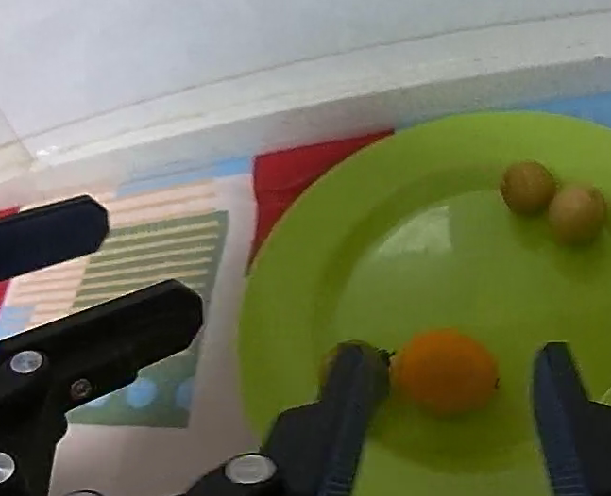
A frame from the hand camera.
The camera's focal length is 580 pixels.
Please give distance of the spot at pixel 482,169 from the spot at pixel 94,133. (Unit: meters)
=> The distance is about 0.256 m.
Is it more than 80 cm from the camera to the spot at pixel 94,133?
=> No.
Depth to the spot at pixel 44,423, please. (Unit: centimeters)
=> It's 10.1 cm away.
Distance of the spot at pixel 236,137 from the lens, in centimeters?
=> About 34.2 cm from the camera.
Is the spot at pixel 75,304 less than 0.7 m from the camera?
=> Yes.
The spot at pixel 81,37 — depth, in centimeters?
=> 31.8 cm from the camera.
